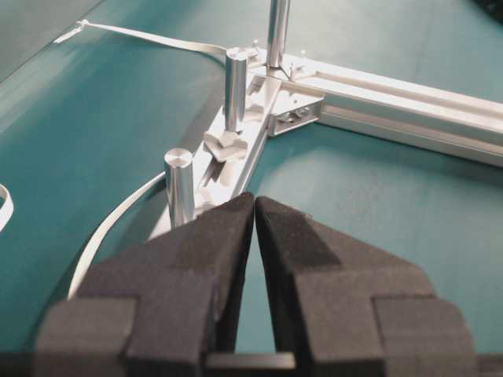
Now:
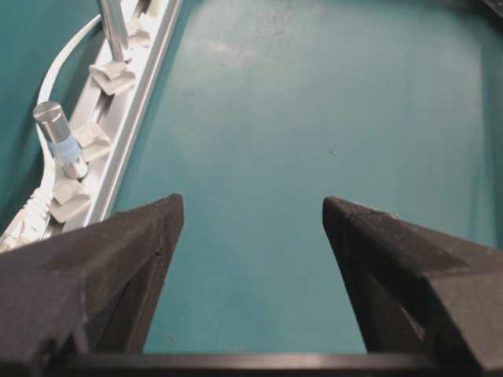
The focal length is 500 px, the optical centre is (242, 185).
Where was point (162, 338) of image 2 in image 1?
out of view
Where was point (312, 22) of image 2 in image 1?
[402, 204]
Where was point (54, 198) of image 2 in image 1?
out of view
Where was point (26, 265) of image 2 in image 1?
on the gripper
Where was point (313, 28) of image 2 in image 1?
[404, 212]
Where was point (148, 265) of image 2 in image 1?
on the gripper
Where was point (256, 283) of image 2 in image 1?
out of view
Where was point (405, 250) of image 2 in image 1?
on the gripper
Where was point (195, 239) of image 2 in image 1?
out of view
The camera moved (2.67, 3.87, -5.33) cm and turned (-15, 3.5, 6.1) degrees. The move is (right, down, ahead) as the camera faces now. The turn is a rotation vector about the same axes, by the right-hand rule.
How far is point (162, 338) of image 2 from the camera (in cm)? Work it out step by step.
Match in image 1: out of view, so can't triangulate
Depth by eye ≈ 25.1 cm
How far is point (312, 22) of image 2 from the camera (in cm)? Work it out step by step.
Match in image 1: (402, 204)
Lens distortion: small
Without the rotation = (402, 204) rotated by (15, -3.5, -6.1) degrees = (367, 56)
Disparity in x = 367 − 312 = 55 px
Pixels from centre = 367 − 242 = 125 px
Depth = (focal length × move right − pixels from centre × move ahead) / disparity = (500 × 2.67 − 125 × (-5.33)) / 55 = (1335 − (-666.25)) / 55 = 2001.25 / 55 = 36.4 cm
